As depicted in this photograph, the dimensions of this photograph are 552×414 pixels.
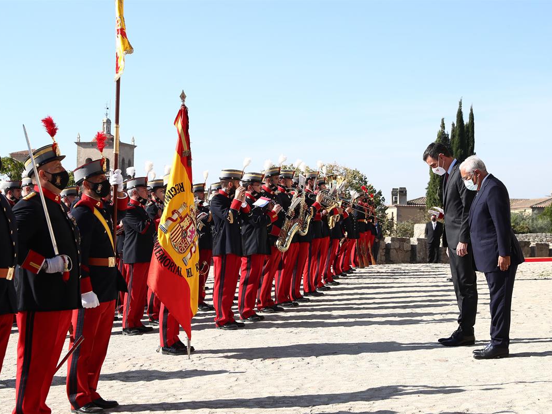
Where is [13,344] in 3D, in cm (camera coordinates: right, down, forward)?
(-354, 186, 870)

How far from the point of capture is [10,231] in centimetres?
435

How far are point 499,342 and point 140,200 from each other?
547 cm

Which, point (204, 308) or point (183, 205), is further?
point (204, 308)

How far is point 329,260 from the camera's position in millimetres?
16948

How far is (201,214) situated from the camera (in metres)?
10.7

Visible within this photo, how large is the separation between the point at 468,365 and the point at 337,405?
2060 millimetres

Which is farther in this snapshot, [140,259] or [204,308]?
[204,308]

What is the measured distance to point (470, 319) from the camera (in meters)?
7.73

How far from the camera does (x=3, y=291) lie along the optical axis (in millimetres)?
4198

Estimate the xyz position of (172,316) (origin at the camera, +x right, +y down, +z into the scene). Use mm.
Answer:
(-1206, 1275, 7500)

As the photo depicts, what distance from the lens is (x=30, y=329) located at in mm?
4588

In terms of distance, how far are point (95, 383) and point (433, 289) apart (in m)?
11.0

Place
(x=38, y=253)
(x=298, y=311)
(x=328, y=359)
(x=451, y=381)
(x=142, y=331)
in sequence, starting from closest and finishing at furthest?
(x=38, y=253)
(x=451, y=381)
(x=328, y=359)
(x=142, y=331)
(x=298, y=311)

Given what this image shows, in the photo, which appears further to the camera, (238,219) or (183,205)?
(238,219)

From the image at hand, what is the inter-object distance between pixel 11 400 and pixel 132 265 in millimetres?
4124

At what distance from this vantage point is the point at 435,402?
5128mm

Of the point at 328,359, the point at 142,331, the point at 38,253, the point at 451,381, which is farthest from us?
the point at 142,331

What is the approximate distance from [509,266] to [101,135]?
455 centimetres

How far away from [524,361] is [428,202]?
163 ft

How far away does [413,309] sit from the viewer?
1138 cm

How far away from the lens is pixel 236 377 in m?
6.23

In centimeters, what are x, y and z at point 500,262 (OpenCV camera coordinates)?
(242, 60, 695)
